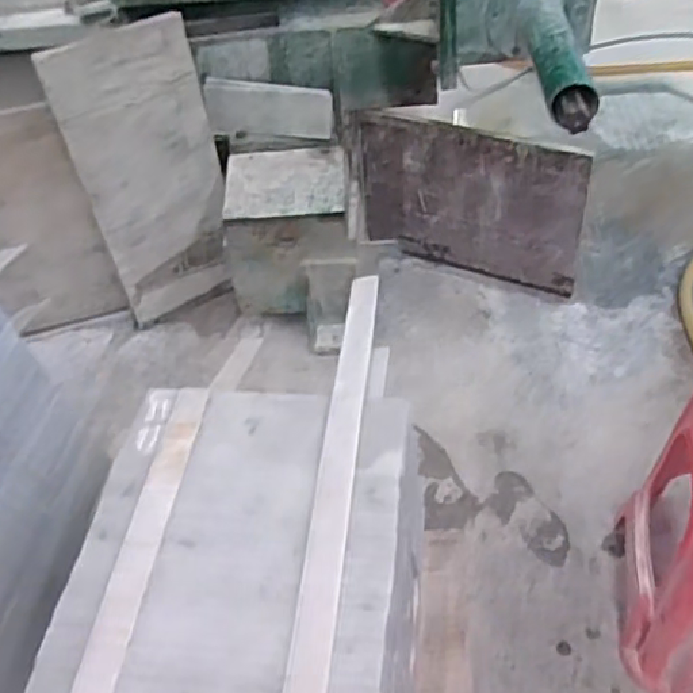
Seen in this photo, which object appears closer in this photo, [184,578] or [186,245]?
[184,578]

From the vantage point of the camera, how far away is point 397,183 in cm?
193.6

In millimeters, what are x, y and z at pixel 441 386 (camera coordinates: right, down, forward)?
(217, 91, 1750)

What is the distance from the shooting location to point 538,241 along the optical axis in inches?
73.02

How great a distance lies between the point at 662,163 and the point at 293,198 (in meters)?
1.224

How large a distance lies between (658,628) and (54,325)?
1549 millimetres

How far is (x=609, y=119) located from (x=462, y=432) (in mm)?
1342

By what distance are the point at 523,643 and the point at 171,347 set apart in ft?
3.601

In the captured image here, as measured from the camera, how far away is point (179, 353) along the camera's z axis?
75.62 inches

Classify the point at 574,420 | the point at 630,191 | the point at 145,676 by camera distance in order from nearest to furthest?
1. the point at 145,676
2. the point at 574,420
3. the point at 630,191

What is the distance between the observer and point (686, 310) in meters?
1.825

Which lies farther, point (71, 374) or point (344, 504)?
point (71, 374)

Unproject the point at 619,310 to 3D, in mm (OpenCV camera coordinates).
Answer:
(660, -87, 1860)

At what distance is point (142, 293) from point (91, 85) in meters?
0.519

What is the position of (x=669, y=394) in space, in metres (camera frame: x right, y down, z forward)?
(0.684, 0.102, 1.627)

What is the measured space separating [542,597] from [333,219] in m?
0.879

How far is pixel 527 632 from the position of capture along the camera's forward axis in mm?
1337

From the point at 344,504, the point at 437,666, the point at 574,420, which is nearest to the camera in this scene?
the point at 344,504

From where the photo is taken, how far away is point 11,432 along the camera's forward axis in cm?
84.4

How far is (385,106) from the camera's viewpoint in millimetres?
1814

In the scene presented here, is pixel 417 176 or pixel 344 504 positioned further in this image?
pixel 417 176

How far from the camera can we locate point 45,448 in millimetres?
906

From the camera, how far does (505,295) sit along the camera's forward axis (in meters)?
1.931
